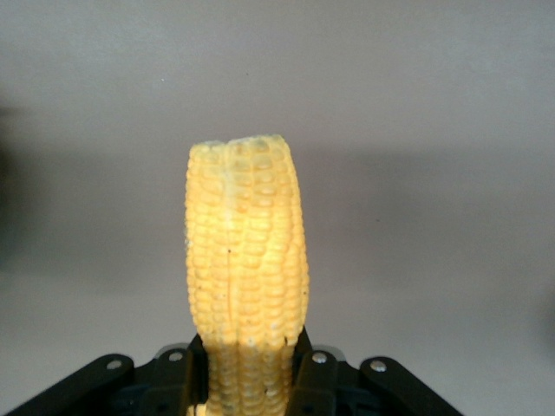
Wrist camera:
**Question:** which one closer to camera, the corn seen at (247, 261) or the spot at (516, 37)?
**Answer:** the corn seen at (247, 261)

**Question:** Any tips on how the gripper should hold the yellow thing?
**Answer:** Firmly, but without crushing the kernels.

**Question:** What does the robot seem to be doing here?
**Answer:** It seems to be gripping a piece of corn on the cob between its black fingers.

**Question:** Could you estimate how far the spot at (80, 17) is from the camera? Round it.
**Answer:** 32 cm

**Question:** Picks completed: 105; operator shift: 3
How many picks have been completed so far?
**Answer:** 105 picks

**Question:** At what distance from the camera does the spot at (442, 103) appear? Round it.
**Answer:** 36 cm

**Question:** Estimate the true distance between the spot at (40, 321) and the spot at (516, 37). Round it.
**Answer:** 64 cm

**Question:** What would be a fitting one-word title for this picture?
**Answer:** Corn

